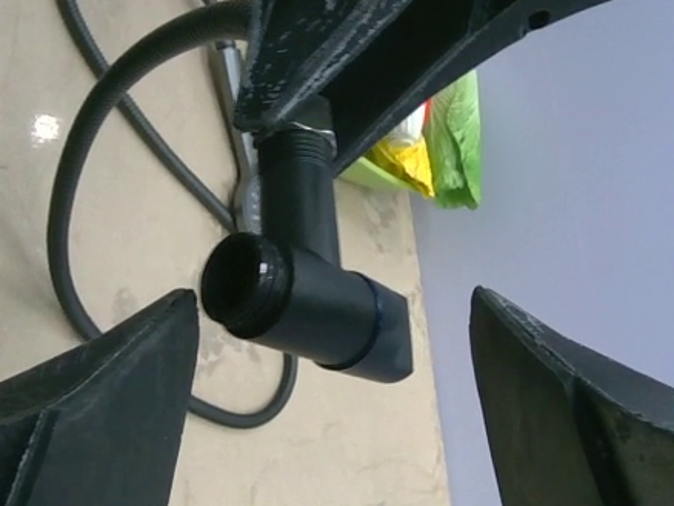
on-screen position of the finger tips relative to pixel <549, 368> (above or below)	above
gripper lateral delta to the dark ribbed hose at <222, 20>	4 cm to the left
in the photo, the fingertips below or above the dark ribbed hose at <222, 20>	below
